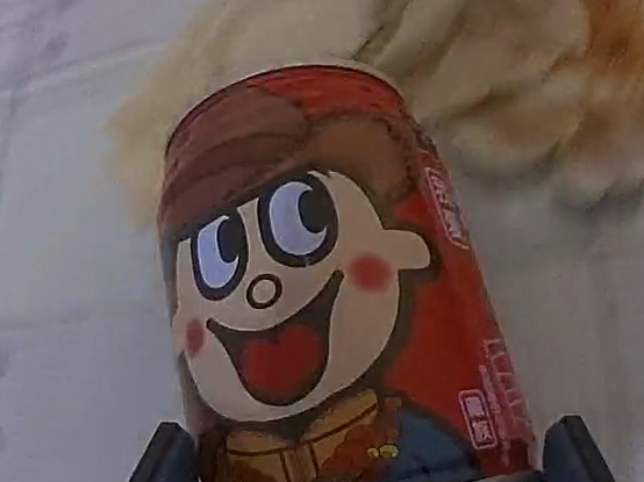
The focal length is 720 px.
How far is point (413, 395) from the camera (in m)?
0.102
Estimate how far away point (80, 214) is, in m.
0.189
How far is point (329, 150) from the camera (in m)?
0.114
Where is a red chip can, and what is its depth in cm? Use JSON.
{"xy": [342, 352], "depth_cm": 10.2}
